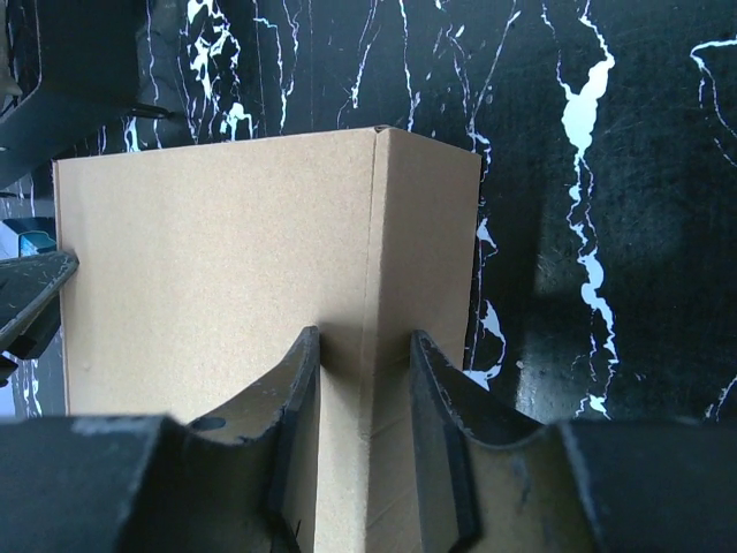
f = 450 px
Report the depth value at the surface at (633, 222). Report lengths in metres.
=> approx. 0.140m
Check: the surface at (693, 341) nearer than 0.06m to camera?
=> no
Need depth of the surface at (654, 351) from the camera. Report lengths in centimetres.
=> approx. 14.0cm
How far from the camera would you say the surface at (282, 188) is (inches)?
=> approx. 5.8in
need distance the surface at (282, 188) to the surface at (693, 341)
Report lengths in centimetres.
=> approx. 13.5cm
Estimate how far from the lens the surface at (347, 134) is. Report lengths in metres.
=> approx. 0.131m
